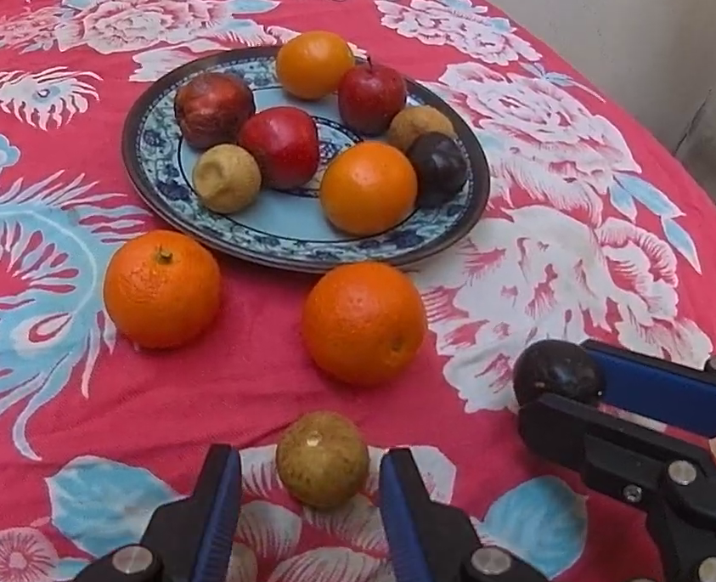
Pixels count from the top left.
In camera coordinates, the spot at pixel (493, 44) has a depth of 357 mm.
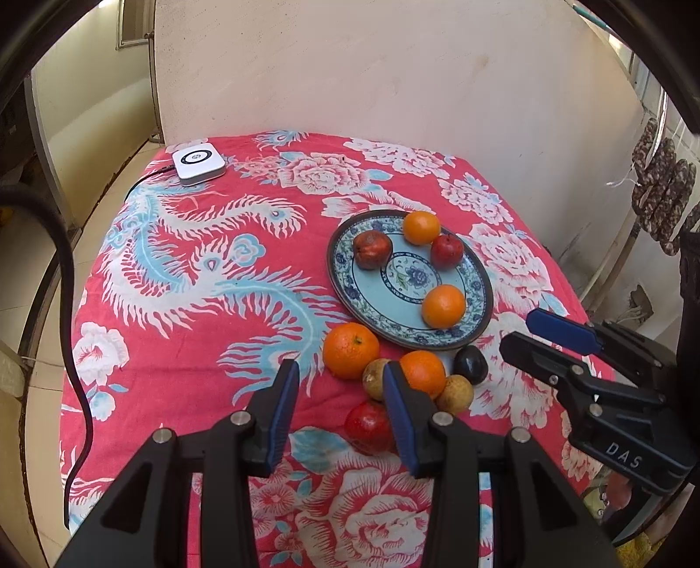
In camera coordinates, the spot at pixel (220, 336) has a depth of 168 mm.
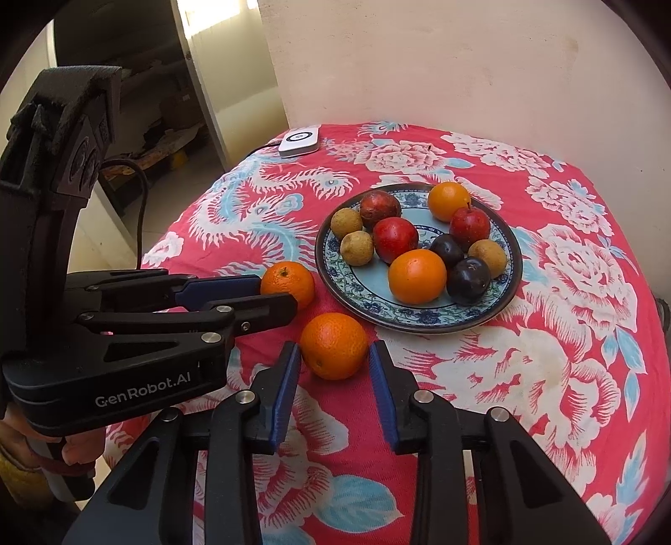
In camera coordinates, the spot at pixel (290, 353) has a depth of 104 mm.
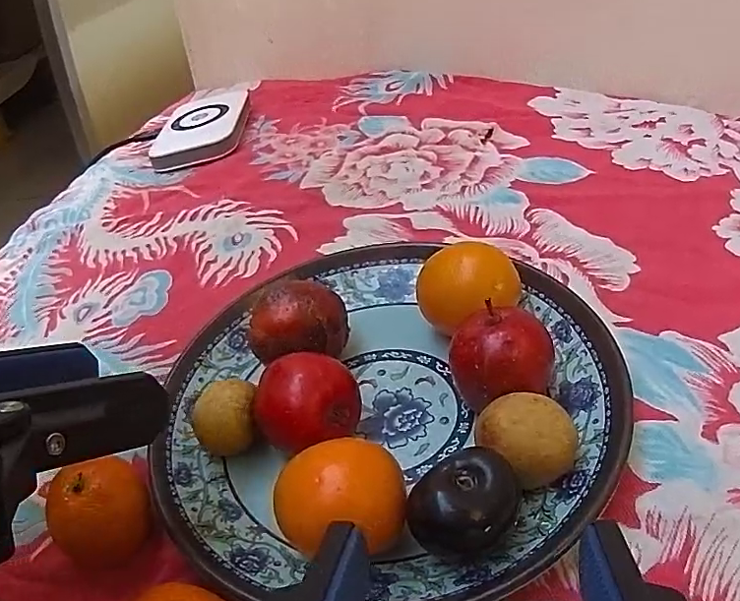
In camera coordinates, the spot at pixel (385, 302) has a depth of 229 mm.
